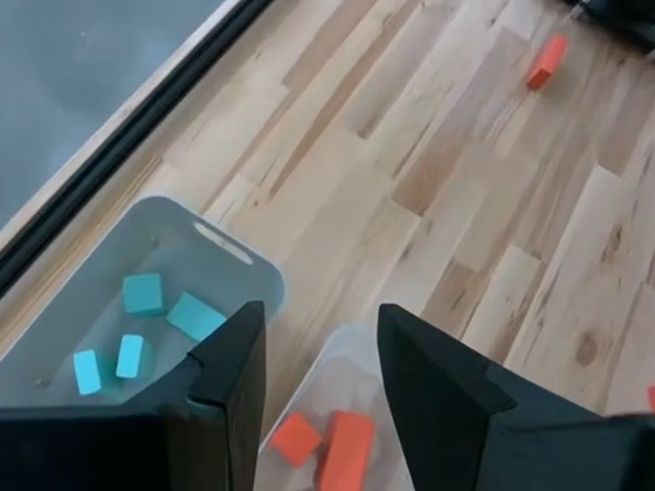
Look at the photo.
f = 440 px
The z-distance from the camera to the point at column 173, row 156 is 43.3 centimeters.
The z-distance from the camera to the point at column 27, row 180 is 125.9 centimeters.
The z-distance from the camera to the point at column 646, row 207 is 50.5 centimeters.
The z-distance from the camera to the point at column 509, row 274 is 45.2 centimeters.
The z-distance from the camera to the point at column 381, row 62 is 51.4 centimeters.
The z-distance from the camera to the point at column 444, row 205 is 46.6 centimeters.
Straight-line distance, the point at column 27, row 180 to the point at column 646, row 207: 146.7 centimeters.
